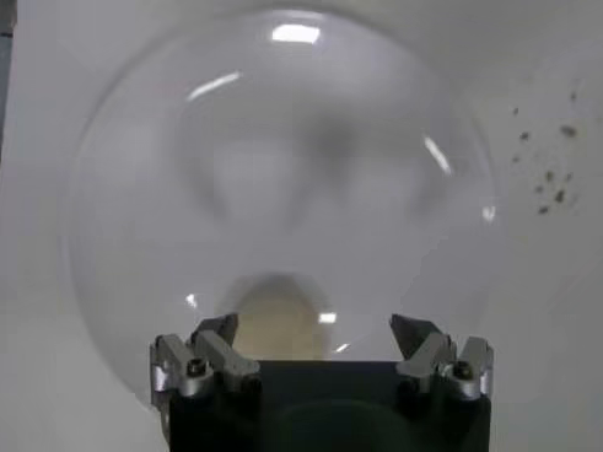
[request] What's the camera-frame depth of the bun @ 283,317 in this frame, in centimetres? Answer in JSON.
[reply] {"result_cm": 31.2}
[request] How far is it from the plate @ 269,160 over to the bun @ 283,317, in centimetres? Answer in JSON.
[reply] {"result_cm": 12.2}
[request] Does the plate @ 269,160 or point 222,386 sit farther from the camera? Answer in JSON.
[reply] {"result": "plate @ 269,160"}
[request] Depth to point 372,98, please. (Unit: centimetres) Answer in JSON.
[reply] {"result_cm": 31.6}
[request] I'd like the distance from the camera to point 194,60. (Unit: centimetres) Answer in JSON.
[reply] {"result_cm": 29.2}
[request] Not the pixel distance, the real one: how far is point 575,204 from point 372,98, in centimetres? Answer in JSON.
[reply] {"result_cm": 19.7}
